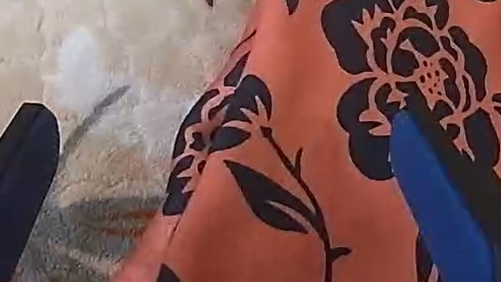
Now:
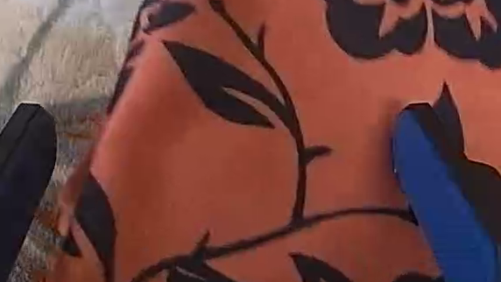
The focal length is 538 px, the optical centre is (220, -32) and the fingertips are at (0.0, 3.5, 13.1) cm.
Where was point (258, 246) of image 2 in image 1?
out of view
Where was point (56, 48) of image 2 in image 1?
[91, 151]
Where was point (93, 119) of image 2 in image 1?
[124, 217]
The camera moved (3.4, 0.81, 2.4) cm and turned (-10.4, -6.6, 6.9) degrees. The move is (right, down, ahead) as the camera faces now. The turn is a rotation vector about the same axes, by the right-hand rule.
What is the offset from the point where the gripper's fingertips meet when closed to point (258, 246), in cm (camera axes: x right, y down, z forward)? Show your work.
Same point in image 1: out of view, so can't triangulate
Depth by eye ≈ 9.7 cm
Right of the camera ≈ 0.7 cm
Down from the camera ≈ 5.5 cm
Offset = (right, down, depth) - fingertips = (0.7, 5.5, 9.7) - (0.0, 3.5, 13.1) = (0.7, 2.0, -3.4) cm
If I closed now, would that point be between the fingertips? maybe
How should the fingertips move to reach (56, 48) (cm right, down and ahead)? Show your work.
Same point in image 1: (91, 151)
Lens distortion: large, but it has little effect on this depth
Corrected for the turn = (91, 151) rotated by (10.4, 6.6, -6.9) degrees = (175, 55)
Parallax in x = 175 - 56 = 119 px
Pixels from centre = 175 - 220 = -45 px
Depth = (focal length * move right - pixels from centre * move ahead) / parallax = (538 * 3.4 - (-45) * 2.4) / 119 = (1829.2 - (-108)) / 119 = 1937.2 / 119 = 16.3 cm
Right of the camera ≈ -5.2 cm
Down from the camera ≈ 2.5 cm
Offset = (right, down, depth) - fingertips = (-5.2, 2.5, 16.3) - (0.0, 3.5, 13.1) = (-5.2, -1.0, 3.2) cm
If I closed now, would that point be between the fingertips? no
